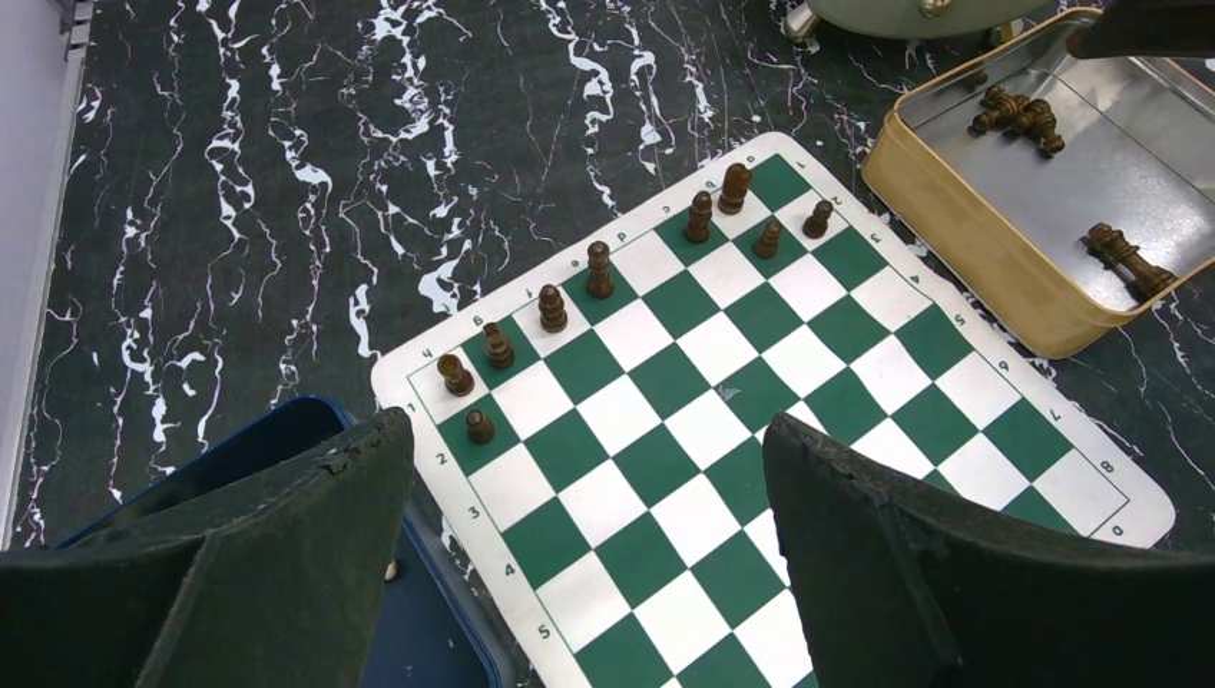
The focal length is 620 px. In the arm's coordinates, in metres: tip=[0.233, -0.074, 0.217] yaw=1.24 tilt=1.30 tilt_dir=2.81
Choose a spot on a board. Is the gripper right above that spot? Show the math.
Board: pixel (605, 508)
Where the gripper would land: (595, 536)
Gap right in the picture ~ 0.006 m
Gap up in the picture ~ 0.015 m
Picture right, in the arm's axes = (cos(yaw), sin(yaw)) = (cos(1.24), sin(1.24)) = (0.325, 0.946)
Picture up, in the arm's axes = (-sin(yaw), cos(yaw)) = (-0.946, 0.325)
Move = gap right * picture right + gap up * picture up = 0.006 * (0.325, 0.946) + 0.015 * (-0.946, 0.325) = (-0.012, 0.011) m
New position = tip + move = (0.233, -0.074) + (-0.012, 0.011) = (0.221, -0.063) m
Distance to move = sqrt((-0.012)**2 + 0.011**2) = 0.016 m
Lined up (within 0.02 m)? 0.016 < 0.02, so yes
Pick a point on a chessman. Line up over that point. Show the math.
Chessman: pixel (1106, 240)
Where the gripper would land: (595, 536)
Gap right in the picture ~ 0.322 m
Gap up in the picture ~ 0.174 m
Picture right, in the arm's axes = (cos(yaw), sin(yaw)) = (cos(1.24), sin(1.24)) = (0.325, 0.946)
Picture up, in the arm's axes = (-sin(yaw), cos(yaw)) = (-0.946, 0.325)
Move = gap right * picture right + gap up * picture up = 0.322 * (0.325, 0.946) + 0.174 * (-0.946, 0.325) = (-0.060, 0.361) m
New position = tip + move = (0.233, -0.074) + (-0.060, 0.361) = (0.173, 0.287) m
Distance to move = sqrt((-0.060)**2 + 0.361**2) = 0.366 m
Lined up before moving (within 0.02 m)? 0.366 >= 0.02, so no
